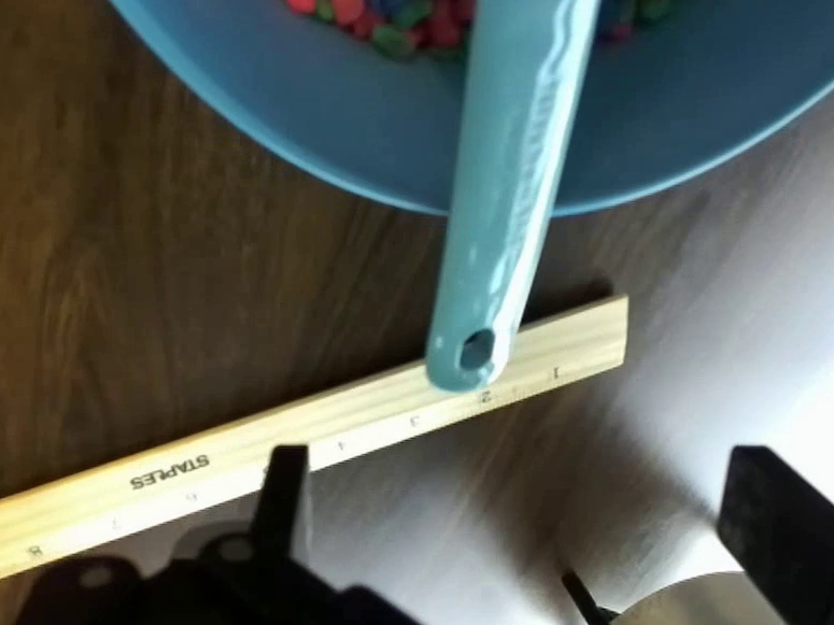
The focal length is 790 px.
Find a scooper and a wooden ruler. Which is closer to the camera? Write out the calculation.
Scooper: at (513, 204), depth ~ 13.6 cm
Wooden ruler: at (157, 470), depth ~ 24.4 cm
Comparison: 13.6 < 24.4
Answer: scooper
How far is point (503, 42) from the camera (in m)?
0.119
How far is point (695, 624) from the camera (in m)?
0.317
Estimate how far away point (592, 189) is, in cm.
15.5
